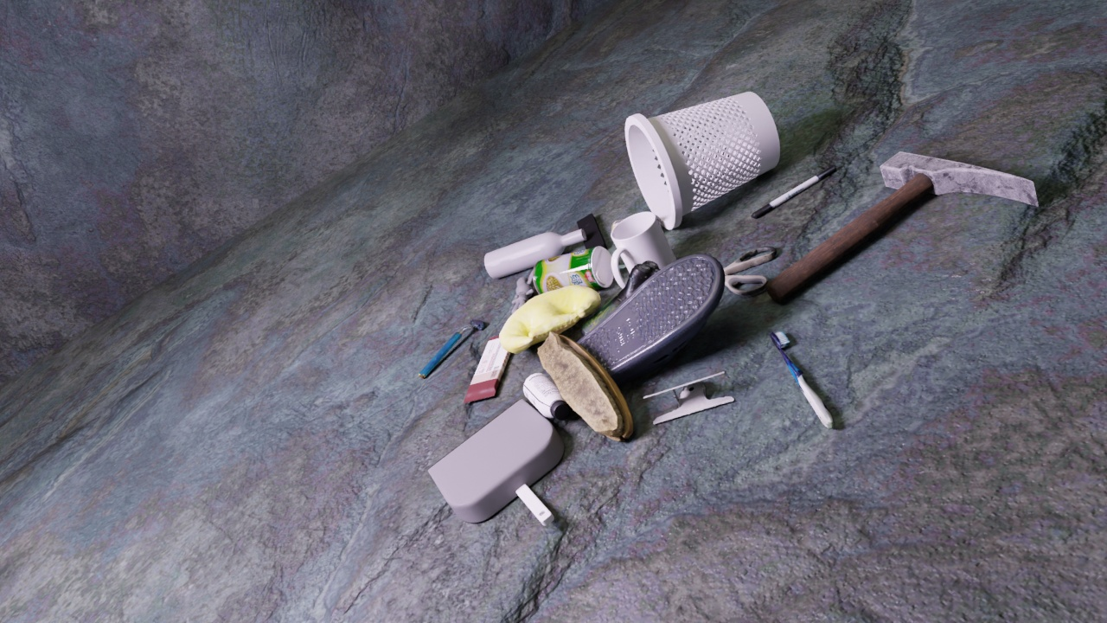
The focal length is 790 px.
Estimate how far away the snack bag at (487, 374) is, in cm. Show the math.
Edge pixels: (496, 336), (469, 403)
Physical size across the line of sight ≈ 11.1 cm
Size in the image = sqrt((496 - 469)^2 + (403 - 336)^2) = 72 px
Depth = focal length * physical size / size in the image = 790 * 11.1 / 72 = 121.8 cm
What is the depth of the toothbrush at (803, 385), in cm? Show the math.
Edge pixels: (775, 332), (831, 428)
Physical size across the line of sight ≈ 12.5 cm
Size in the image = sqrt((831 - 775)^2 + (428 - 332)^2) = 111 px
Depth = focal length * physical size / size in the image = 790 * 12.5 / 111 = 89.0 cm
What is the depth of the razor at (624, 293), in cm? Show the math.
Edge pixels: (582, 330), (655, 263)
Physical size across the line of sight ≈ 14.5 cm
Size in the image = sqrt((655 - 582)^2 + (330 - 263)^2) = 99 px
Depth = focal length * physical size / size in the image = 790 * 14.5 / 99 = 115.7 cm
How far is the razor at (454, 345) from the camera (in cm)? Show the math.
Edge pixels: (418, 375), (482, 320)
Physical size across the line of sight ≈ 14.4 cm
Size in the image = sqrt((482 - 418)^2 + (375 - 320)^2) = 84 px
Depth = focal length * physical size / size in the image = 790 * 14.4 / 84 = 135.4 cm
